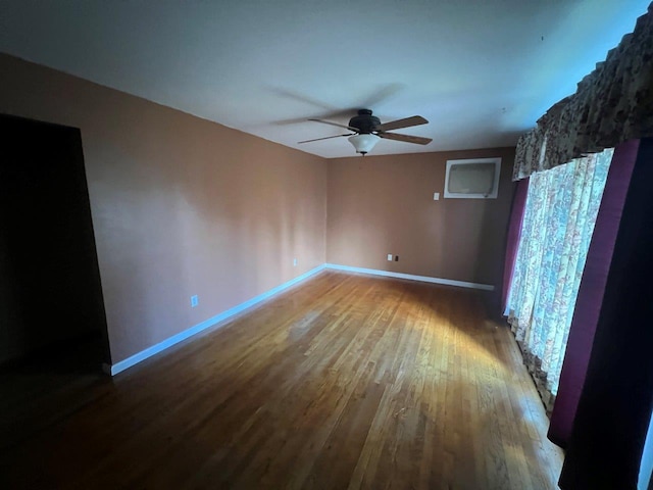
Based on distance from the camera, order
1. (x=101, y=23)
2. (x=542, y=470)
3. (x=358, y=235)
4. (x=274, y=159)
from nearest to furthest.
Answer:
(x=101, y=23)
(x=542, y=470)
(x=274, y=159)
(x=358, y=235)

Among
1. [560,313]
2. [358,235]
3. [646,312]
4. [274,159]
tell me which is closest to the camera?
[646,312]

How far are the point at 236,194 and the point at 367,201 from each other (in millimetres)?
2707

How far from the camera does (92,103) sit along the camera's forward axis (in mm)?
1915

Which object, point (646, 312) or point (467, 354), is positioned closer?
point (646, 312)

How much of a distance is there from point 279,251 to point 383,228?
210cm

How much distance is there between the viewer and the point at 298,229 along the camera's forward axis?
15.1 ft

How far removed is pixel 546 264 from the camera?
7.18ft

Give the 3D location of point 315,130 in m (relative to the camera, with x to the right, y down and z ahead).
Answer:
(-0.13, -1.36, 3.11)

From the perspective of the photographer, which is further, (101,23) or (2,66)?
(2,66)

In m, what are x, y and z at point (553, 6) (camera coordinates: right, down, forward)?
(0.95, -1.00, 1.09)

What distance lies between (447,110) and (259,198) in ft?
8.02

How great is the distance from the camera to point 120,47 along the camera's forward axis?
1447mm

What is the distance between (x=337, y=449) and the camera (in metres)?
1.59

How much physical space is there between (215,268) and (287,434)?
6.53 feet

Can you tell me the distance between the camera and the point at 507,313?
332 cm

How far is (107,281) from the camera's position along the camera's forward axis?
210 centimetres

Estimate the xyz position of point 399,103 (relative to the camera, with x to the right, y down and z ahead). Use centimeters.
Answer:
(61, -118, 219)

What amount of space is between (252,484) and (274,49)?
234 cm

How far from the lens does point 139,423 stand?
1.75 m

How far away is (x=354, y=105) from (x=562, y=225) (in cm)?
190

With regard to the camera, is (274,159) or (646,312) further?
(274,159)

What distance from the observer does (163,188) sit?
2.45m
